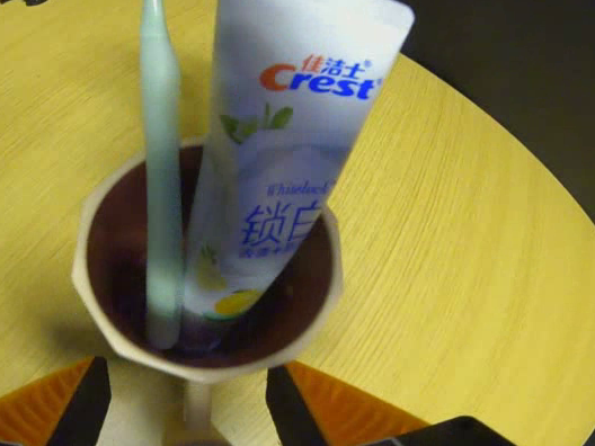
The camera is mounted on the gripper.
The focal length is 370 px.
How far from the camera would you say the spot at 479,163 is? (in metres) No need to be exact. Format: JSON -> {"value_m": 0.32}
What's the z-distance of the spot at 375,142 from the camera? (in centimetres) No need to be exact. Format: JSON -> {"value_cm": 28}
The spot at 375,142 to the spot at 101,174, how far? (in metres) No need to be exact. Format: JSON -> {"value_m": 0.21}
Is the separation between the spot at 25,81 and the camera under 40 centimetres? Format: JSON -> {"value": true}
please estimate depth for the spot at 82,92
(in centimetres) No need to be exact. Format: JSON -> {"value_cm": 21}
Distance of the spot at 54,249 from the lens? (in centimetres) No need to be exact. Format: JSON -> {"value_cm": 17}
